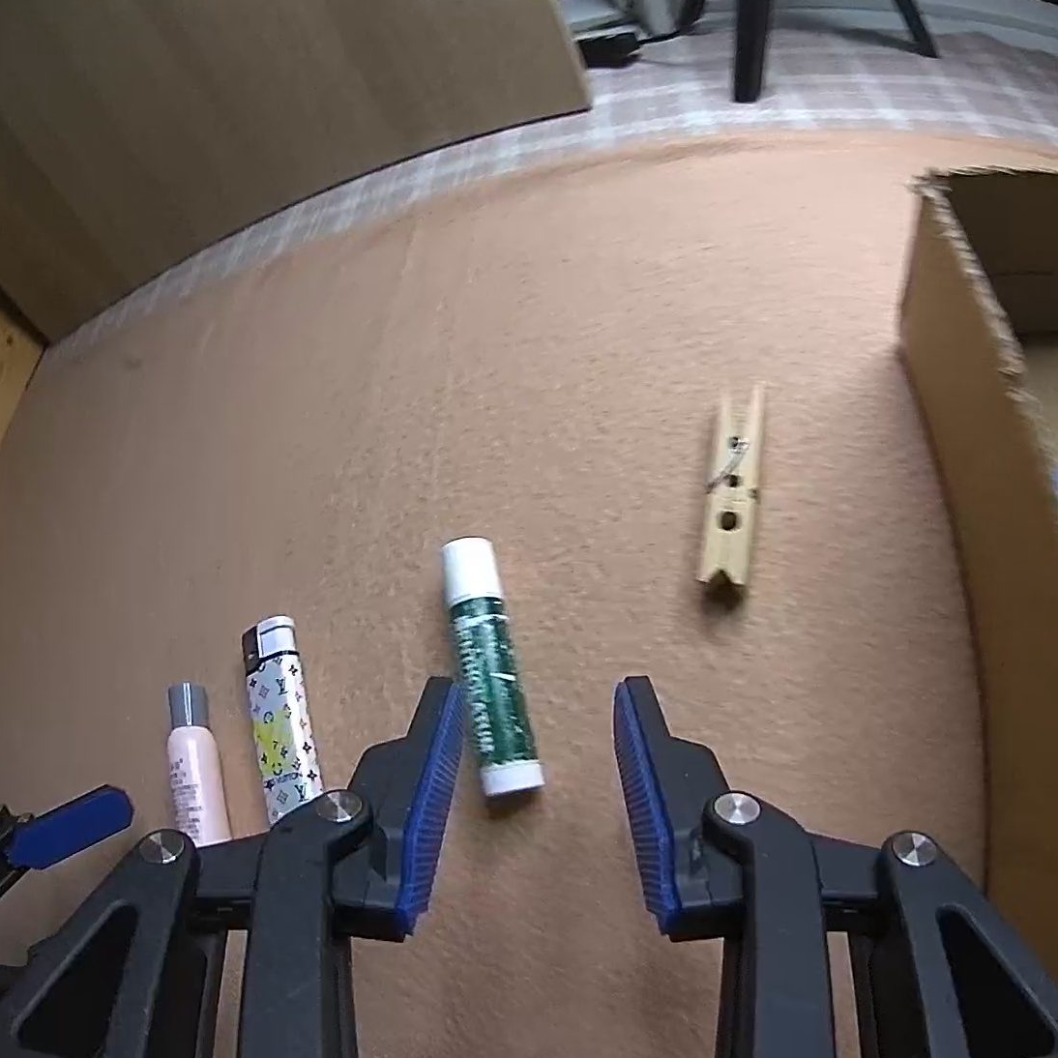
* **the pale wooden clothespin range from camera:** 0.147 meters
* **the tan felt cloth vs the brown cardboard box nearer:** the brown cardboard box
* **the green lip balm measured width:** 0.016 meters
